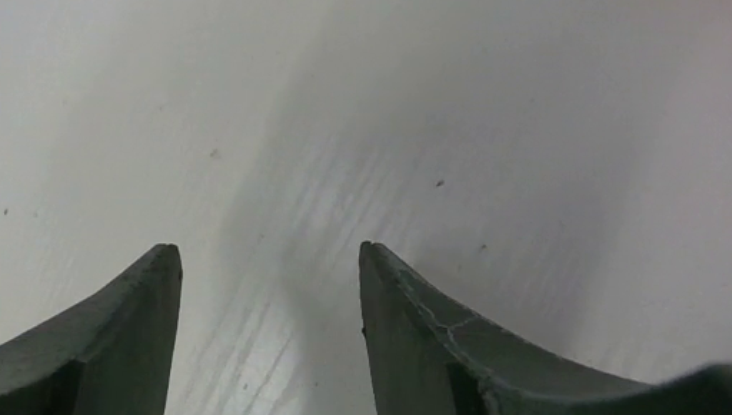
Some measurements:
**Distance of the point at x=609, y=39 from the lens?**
Approx. 16.9 centimeters

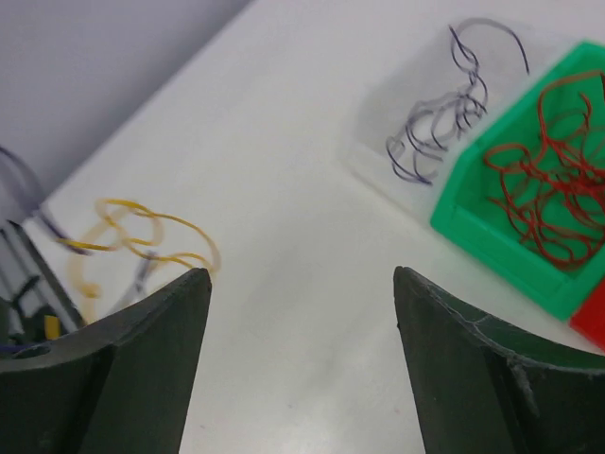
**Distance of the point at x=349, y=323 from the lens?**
Approx. 35.2 centimeters

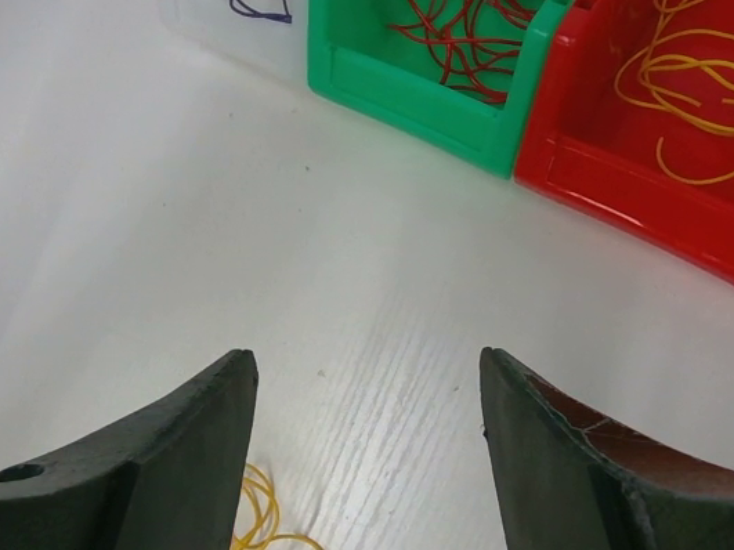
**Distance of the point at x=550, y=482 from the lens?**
Approx. 9.0 centimeters

